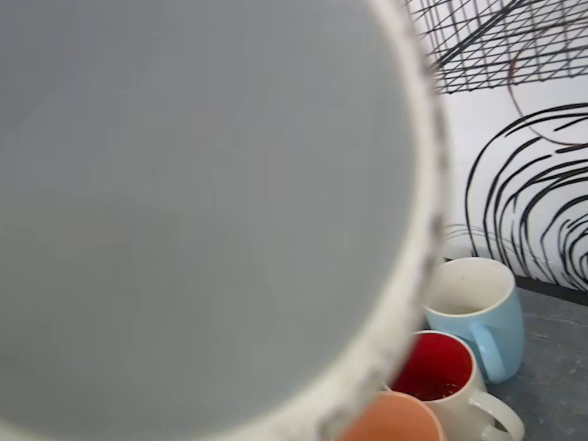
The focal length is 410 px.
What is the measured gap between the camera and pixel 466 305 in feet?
1.536

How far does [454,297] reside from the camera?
0.473m

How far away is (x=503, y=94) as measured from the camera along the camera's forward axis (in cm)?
52.0

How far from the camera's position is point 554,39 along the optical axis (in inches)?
17.96

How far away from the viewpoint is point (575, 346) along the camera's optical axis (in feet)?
1.573

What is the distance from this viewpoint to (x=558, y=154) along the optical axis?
1.680ft

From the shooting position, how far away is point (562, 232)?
21.64 inches

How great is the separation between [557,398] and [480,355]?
8.0 centimetres

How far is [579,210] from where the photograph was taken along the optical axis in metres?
0.527

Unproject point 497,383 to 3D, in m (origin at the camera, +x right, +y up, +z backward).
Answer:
(0.199, -0.158, -0.464)

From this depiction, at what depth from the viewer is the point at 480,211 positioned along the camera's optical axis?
622 millimetres

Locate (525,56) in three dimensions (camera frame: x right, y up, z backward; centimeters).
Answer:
(21.8, 14.8, -48.3)

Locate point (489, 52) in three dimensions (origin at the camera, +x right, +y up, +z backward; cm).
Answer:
(19.4, 16.2, -50.5)
